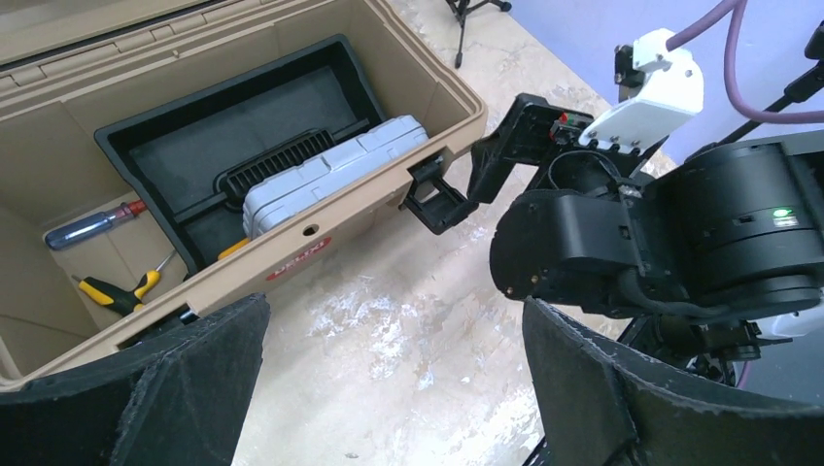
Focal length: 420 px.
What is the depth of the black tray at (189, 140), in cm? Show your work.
Physical span ≈ 27.4 cm
Edges: (146, 203), (354, 55)
Span in the image = √((354 − 146)² + (203 − 55)²) = 255 px
Distance = focal length × physical span ÷ span in the image = 420 × 27.4 ÷ 255 = 45.1 cm
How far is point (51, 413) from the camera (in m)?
0.058
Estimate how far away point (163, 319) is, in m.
0.293
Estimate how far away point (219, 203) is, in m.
0.448
